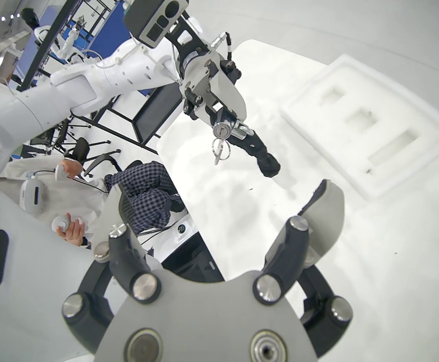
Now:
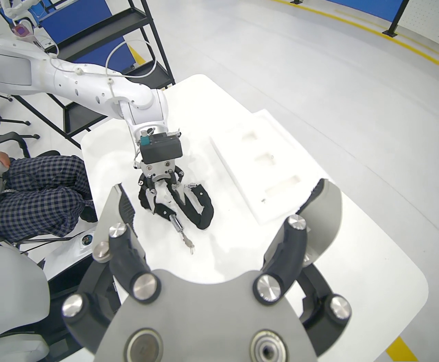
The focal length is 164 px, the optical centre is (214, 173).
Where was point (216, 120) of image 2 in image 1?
[280, 87]
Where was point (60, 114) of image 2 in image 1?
[130, 128]
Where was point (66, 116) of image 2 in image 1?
[135, 128]
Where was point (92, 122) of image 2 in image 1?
[157, 127]
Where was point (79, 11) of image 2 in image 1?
[113, 28]
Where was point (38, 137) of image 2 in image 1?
[120, 151]
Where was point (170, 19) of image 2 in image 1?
out of view
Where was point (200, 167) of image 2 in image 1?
[275, 146]
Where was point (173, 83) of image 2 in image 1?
hidden
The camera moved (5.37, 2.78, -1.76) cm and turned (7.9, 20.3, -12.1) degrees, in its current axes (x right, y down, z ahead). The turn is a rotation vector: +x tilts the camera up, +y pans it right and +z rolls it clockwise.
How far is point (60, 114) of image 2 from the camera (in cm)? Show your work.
Same point in image 1: (130, 128)
Lens distortion: too large to triangulate
Depth by eye ≈ 179.3 cm
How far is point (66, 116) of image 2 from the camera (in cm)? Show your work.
Same point in image 1: (135, 128)
Lens distortion: too large to triangulate
Depth by eye ≈ 107.6 cm
